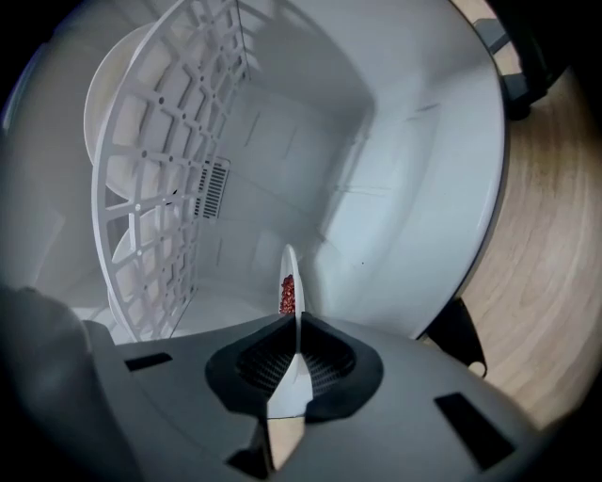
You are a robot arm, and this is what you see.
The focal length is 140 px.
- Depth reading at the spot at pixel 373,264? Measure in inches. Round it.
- Around 4 inches.
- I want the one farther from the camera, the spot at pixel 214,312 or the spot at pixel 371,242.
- The spot at pixel 214,312, I'd say.
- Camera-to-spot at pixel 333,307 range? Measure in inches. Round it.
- Around 5 inches.
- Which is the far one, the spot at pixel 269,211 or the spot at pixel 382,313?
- Probably the spot at pixel 269,211.
